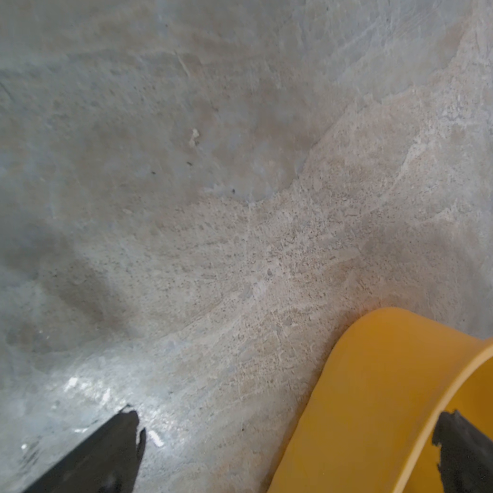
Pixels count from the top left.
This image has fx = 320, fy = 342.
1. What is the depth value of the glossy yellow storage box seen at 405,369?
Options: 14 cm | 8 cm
14 cm
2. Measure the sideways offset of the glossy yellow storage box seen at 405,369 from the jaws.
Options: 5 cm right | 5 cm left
5 cm right
